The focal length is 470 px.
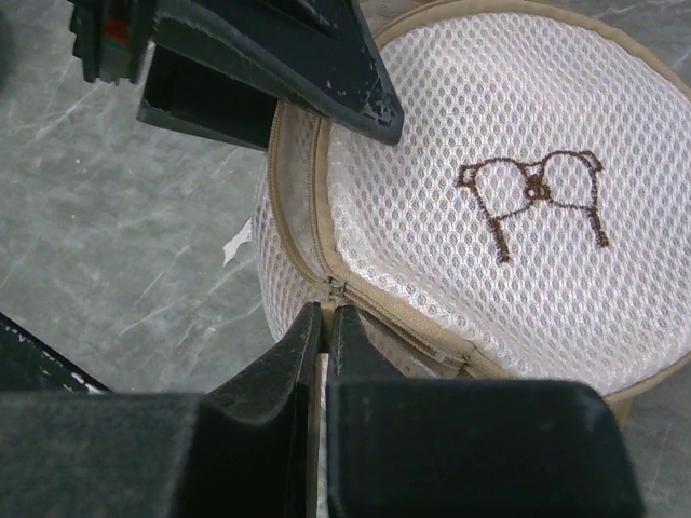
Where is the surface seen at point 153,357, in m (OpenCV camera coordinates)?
(-0.120, 0.062, 0.293)

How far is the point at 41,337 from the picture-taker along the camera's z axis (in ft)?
1.024

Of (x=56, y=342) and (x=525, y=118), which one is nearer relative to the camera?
(x=525, y=118)

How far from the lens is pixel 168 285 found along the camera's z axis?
1.001ft

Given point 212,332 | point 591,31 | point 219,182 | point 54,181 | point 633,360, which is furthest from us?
point 54,181

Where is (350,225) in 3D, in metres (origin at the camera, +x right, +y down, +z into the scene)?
(0.002, -0.011, 0.153)

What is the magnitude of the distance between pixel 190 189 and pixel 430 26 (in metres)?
0.204

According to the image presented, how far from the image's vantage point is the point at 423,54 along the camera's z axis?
0.176m

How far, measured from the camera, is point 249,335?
0.286 metres

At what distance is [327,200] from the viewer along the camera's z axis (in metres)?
0.156

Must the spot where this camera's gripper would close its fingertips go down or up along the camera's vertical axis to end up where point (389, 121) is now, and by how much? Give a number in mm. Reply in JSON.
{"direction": "up", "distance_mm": 62}

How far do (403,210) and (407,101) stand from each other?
0.043 meters

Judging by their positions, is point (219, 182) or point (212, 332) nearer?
point (212, 332)

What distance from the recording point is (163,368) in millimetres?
290

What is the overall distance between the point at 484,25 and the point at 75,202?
0.299 meters

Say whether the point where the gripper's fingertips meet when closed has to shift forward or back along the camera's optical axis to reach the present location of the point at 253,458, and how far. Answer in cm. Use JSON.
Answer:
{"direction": "back", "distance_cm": 10.1}

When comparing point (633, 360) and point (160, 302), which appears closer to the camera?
point (633, 360)

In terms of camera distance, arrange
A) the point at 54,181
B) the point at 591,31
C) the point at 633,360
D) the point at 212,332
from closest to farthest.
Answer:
the point at 633,360, the point at 591,31, the point at 212,332, the point at 54,181

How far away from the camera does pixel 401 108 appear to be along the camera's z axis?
0.507 ft

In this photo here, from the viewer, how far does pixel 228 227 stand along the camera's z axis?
12.16 inches

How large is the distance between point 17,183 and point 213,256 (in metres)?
0.176

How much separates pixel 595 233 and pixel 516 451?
0.500 ft

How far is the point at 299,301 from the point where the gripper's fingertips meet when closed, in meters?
0.015

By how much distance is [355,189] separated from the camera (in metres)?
0.158

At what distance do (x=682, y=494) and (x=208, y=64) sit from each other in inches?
10.99

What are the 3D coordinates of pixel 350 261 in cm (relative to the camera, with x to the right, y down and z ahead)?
(0.2, 0.1, 14.9)

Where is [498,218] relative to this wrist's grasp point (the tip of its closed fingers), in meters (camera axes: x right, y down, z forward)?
(0.056, -0.032, 0.011)
